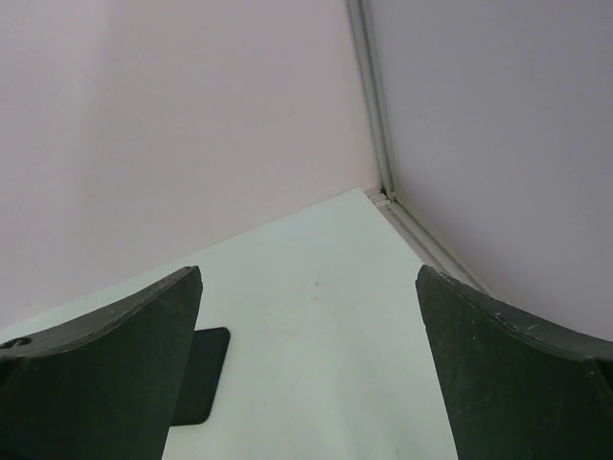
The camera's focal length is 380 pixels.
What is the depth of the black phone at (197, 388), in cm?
56.2
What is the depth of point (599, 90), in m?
0.29
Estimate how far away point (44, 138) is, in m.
0.62
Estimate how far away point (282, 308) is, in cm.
60.4
